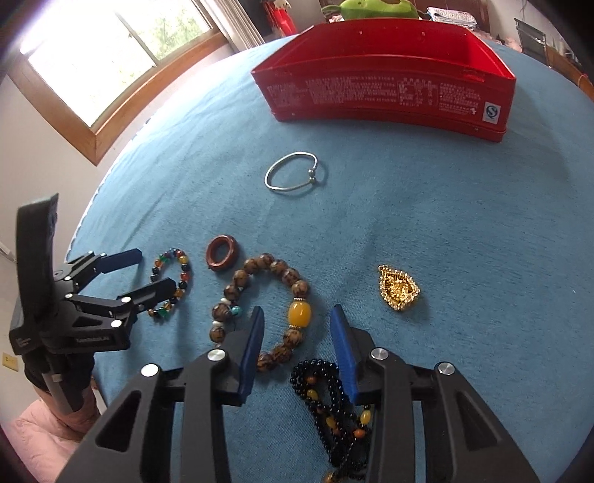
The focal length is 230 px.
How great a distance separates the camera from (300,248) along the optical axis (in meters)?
0.152

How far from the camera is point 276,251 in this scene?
0.515ft

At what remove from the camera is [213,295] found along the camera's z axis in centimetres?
16.2

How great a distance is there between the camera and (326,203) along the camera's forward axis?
159 millimetres

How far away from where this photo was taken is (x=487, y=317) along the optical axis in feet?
0.301

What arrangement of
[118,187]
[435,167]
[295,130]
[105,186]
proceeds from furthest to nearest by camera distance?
1. [105,186]
2. [118,187]
3. [295,130]
4. [435,167]

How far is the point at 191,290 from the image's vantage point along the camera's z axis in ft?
0.566

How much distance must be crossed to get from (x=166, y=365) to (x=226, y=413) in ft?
0.231

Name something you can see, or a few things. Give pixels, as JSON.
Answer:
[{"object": "brown bead bracelet", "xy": [299, 314]}, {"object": "black bead strand", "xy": [330, 405]}]

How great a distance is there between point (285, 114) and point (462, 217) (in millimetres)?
198

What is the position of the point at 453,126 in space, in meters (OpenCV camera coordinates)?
(0.137, -0.111, 0.140)

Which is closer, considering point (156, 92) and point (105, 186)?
point (105, 186)

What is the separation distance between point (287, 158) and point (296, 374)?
0.564ft

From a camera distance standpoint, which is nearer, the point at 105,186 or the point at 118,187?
the point at 118,187

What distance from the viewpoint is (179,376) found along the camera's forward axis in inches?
2.51

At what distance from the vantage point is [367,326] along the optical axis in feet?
0.386

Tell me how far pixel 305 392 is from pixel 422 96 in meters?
0.228

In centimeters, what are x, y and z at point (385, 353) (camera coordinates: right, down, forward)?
(3.2, 3.6, 7.2)
